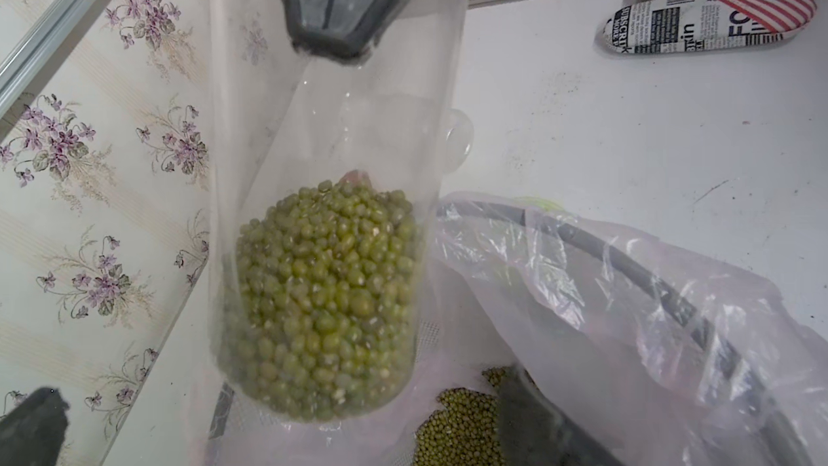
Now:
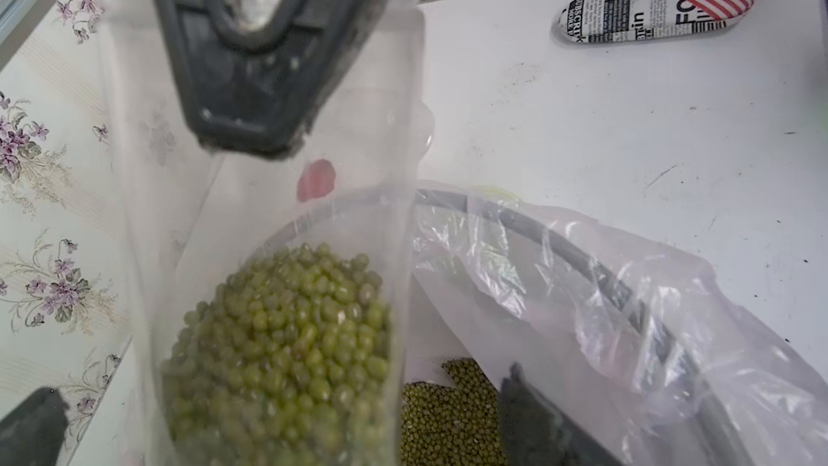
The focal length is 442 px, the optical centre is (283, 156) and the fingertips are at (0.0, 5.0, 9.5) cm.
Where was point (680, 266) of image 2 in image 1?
[745, 286]
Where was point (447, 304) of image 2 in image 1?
[501, 315]
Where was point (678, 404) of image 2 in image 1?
[743, 418]
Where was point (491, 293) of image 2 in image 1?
[549, 305]
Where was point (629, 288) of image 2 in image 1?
[693, 306]
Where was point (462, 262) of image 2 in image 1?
[520, 273]
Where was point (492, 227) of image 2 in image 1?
[550, 241]
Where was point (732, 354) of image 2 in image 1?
[799, 373]
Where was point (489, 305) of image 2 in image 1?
[545, 317]
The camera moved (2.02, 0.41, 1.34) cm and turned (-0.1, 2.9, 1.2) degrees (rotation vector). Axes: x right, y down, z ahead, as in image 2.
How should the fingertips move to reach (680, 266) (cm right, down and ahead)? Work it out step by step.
In image 1: (745, 286)
Lens distortion: small
Without the rotation = (745, 286) rotated by (0.1, -2.9, -1.2) degrees = (703, 270)
Disparity in x = 703 − 680 = 23 px
Pixels from centre = 703 − 283 = 420 px
Depth = (focal length × move right − pixels from centre × move ahead) / disparity = (442 × 2.02 − 420 × 1.34) / 23 = (892.84 − 562.8) / 23 = 330.04 / 23 = 14.3 cm
Right of the camera ≈ 12.9 cm
Down from the camera ≈ 3.3 cm
From the fingertips = (right, down, depth) − fingertips = (12.9, 3.3, 14.3) − (0.0, 5.0, 9.5) = (12.9, -1.7, 4.8) cm
If I closed now, would that point be between the fingertips? no
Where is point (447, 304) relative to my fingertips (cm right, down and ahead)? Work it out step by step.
In image 1: (501, 315)
Lens distortion: small
Without the rotation = (501, 315) rotated by (0.1, -2.9, -1.2) degrees = (477, 306)
Disparity in x = 477 − 447 = 30 px
Pixels from centre = 477 − 283 = 194 px
Depth = (focal length × move right − pixels from centre × move ahead) / disparity = (442 × 2.02 − 194 × 1.34) / 30 = (892.84 − 259.96) / 30 = 632.88 / 30 = 21.1 cm
Right of the camera ≈ 7.8 cm
Down from the camera ≈ 6.6 cm
From the fingertips = (right, down, depth) − fingertips = (7.8, 6.6, 21.1) − (0.0, 5.0, 9.5) = (7.8, 1.6, 11.6) cm
If I closed now, would that point be between the fingertips? no
